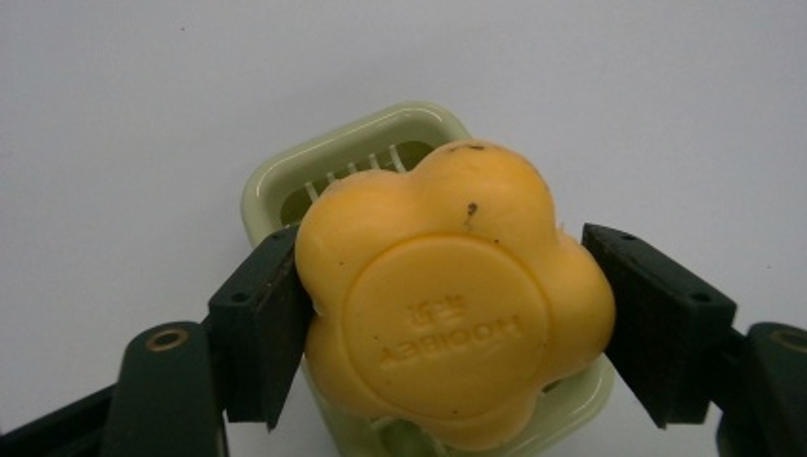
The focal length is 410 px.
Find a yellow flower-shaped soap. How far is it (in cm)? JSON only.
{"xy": [461, 292], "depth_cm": 6.9}
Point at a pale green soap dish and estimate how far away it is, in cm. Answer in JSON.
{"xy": [385, 141], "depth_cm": 15.6}
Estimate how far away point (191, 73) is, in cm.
19.9
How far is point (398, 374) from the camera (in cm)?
7.2
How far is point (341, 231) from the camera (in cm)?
7.0
